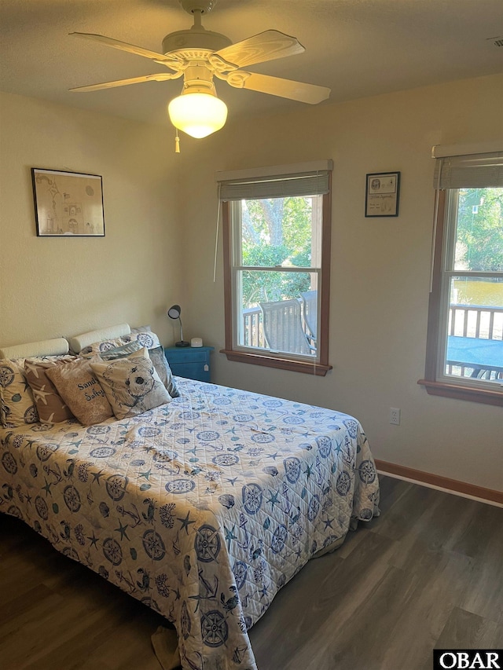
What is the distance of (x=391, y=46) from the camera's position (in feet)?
7.68

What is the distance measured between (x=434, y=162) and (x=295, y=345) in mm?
1603

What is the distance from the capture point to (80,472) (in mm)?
2283

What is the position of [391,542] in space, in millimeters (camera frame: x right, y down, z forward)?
(755, 1122, 2686)

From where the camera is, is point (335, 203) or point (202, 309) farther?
point (202, 309)

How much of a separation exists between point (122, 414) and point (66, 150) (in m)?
1.88

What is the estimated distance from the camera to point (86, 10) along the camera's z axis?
1.97 meters

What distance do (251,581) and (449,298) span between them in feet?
6.74

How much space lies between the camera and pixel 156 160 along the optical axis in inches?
158

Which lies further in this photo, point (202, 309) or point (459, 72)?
point (202, 309)

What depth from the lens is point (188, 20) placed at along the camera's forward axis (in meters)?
2.06

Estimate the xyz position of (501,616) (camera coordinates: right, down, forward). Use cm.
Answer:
(108, 122, 215)

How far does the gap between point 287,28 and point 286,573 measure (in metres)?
2.43

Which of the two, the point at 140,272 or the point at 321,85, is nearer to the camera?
the point at 321,85

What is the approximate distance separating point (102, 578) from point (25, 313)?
175 centimetres

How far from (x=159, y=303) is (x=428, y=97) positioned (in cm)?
250

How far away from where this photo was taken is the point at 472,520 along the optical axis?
2885 mm

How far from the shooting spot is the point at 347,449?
2672mm

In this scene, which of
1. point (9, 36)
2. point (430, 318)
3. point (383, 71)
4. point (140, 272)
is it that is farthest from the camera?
point (140, 272)

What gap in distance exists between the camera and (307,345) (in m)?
3.79

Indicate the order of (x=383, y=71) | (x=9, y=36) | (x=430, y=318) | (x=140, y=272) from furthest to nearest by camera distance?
(x=140, y=272) > (x=430, y=318) > (x=383, y=71) > (x=9, y=36)

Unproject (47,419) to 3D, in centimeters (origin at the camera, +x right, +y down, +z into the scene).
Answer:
(-114, 48, 278)

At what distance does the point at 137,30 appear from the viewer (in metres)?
2.16
